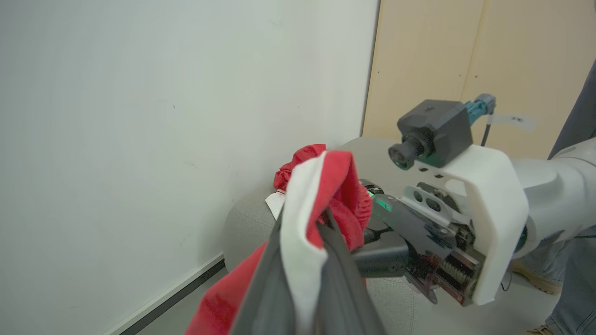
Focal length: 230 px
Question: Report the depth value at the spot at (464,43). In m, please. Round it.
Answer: 1.14 metres

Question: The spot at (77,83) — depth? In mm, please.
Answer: 410 millimetres

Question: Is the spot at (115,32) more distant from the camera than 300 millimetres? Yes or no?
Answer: Yes

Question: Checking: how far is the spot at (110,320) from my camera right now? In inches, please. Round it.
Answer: 22 inches

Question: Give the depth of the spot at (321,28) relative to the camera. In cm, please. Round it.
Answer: 102 centimetres

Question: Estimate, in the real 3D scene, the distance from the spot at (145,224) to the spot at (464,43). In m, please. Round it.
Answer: 1.61 metres

